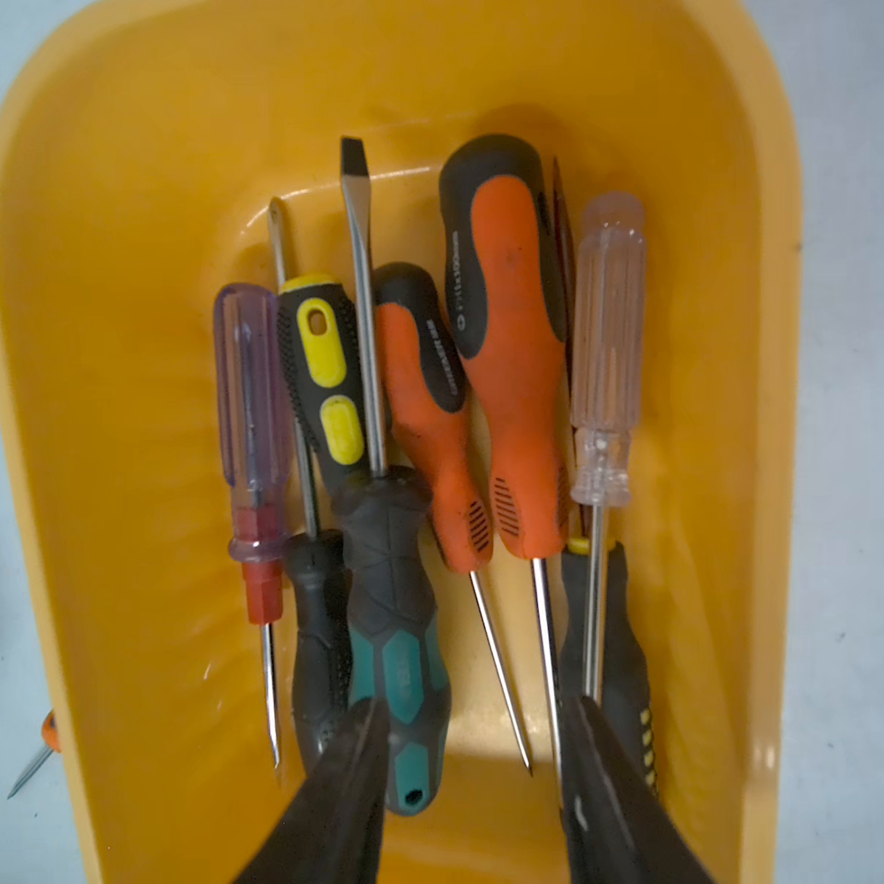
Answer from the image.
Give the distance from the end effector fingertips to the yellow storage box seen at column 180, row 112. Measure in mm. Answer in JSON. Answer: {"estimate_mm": 144}
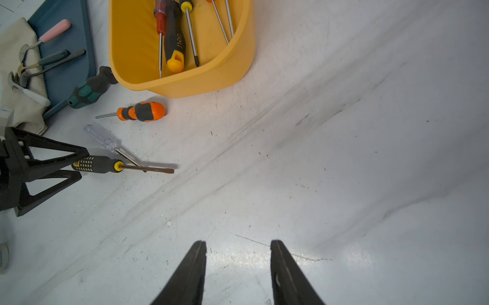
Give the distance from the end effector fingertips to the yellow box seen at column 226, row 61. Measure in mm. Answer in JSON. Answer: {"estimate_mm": 133}
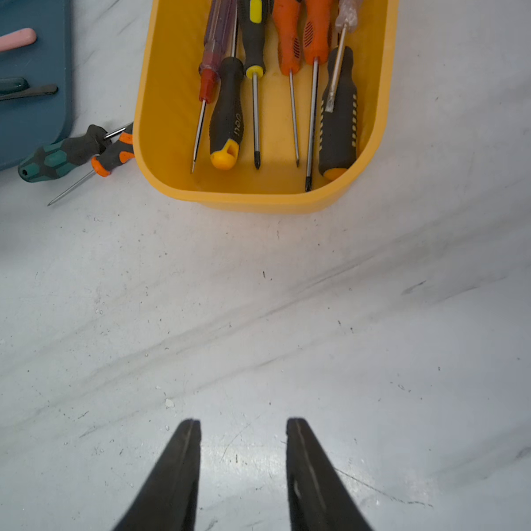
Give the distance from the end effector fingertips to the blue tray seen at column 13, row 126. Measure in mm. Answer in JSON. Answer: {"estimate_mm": 416}
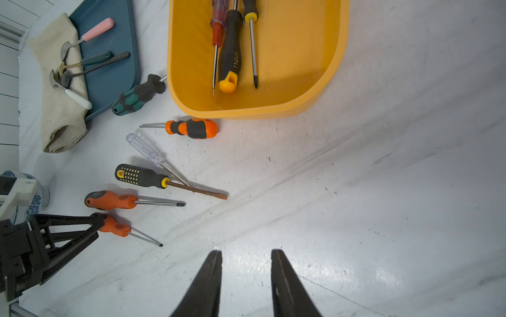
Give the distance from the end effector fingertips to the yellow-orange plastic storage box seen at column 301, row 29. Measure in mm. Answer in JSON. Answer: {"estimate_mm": 214}
